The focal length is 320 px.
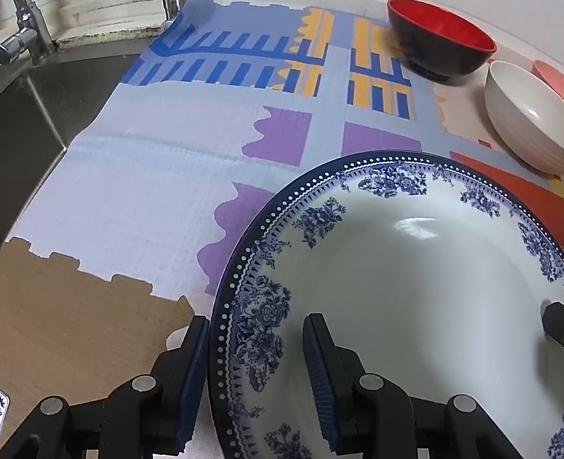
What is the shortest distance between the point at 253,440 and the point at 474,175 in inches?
7.25

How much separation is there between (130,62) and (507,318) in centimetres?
42.6

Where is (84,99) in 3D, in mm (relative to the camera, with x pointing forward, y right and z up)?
(268, -204, 140)

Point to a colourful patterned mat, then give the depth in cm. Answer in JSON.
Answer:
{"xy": [168, 180], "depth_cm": 19.0}

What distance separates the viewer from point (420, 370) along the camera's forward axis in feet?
0.394

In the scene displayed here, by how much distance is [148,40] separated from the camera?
34.3cm

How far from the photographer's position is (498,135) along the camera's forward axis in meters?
0.243

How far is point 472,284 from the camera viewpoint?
0.472ft

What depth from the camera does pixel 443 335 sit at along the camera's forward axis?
5.10 inches

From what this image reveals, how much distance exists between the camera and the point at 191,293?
0.151 meters

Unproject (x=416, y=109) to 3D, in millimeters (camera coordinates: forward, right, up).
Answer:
(247, 118, 104)

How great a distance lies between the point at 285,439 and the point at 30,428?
3.20 inches

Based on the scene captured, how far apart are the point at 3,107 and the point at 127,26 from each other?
8.40 inches

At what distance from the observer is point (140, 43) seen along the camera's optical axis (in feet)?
1.109

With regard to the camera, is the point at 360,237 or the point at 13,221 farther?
the point at 13,221

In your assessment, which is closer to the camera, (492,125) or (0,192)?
(0,192)

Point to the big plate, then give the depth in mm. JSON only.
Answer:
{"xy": [415, 284], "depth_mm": 142}

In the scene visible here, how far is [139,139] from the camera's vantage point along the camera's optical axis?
8.35 inches

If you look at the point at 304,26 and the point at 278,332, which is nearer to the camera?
the point at 278,332
